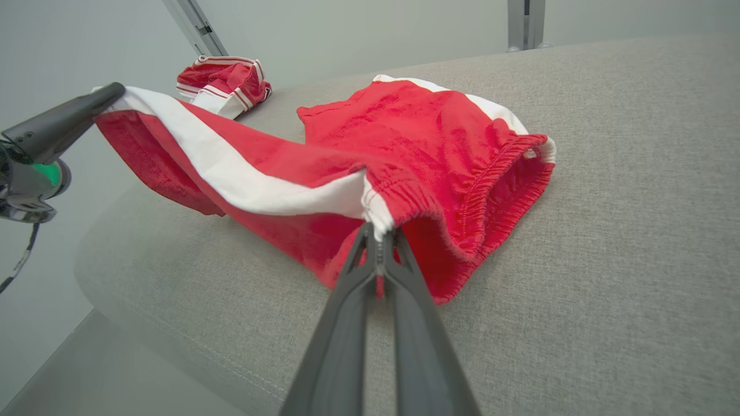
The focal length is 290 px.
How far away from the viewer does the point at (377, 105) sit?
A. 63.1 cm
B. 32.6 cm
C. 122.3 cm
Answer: B
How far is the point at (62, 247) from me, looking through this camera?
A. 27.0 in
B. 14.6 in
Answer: A
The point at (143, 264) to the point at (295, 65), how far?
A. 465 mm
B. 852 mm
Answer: B
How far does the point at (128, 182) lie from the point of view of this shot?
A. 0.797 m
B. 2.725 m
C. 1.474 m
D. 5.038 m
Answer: A
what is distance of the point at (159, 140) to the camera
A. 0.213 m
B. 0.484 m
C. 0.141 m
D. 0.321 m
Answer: A
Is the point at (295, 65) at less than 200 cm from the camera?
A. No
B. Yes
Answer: B
